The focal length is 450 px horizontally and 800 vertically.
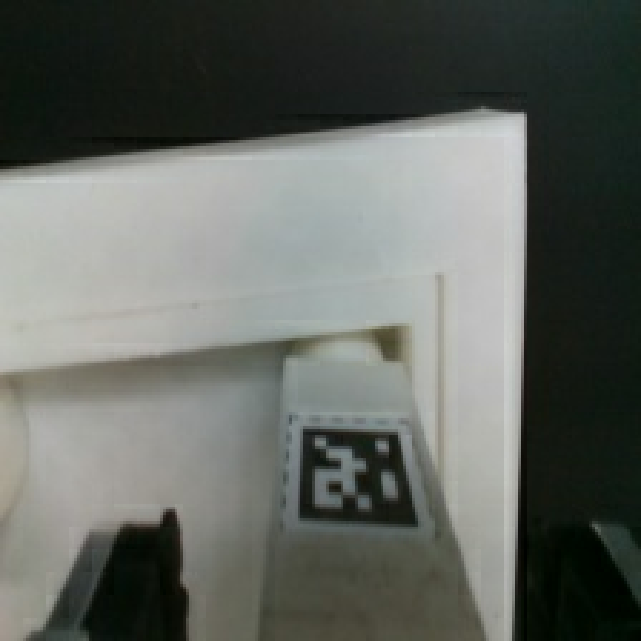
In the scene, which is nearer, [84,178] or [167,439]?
[84,178]

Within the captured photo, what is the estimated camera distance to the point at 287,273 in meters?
0.113

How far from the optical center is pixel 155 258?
0.111 m

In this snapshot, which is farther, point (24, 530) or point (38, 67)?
point (24, 530)

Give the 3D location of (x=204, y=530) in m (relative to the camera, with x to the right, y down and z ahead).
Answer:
(-0.040, 0.041, 0.152)

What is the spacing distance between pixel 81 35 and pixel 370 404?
0.100 metres

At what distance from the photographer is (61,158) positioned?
0.436 ft

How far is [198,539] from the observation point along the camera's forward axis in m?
0.152

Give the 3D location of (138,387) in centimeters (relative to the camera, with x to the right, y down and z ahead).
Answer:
(-5.9, 1.3, 14.4)

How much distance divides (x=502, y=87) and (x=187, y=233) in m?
0.093

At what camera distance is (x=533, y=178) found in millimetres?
138

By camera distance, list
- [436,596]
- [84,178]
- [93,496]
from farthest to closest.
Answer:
[93,496] → [84,178] → [436,596]

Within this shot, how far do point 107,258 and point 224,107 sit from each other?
4.2 centimetres

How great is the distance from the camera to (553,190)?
0.455ft

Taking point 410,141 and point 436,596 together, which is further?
point 410,141

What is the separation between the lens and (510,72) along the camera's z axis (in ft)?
0.438

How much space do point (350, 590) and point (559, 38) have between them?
115mm

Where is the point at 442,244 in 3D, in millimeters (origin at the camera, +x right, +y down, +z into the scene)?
(29, -10, 112)

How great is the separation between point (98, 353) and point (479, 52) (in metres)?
0.114

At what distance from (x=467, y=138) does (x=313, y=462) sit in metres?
0.059

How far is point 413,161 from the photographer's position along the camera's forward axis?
0.109m

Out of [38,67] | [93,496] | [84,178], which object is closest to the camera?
[84,178]

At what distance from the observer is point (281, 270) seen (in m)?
0.112
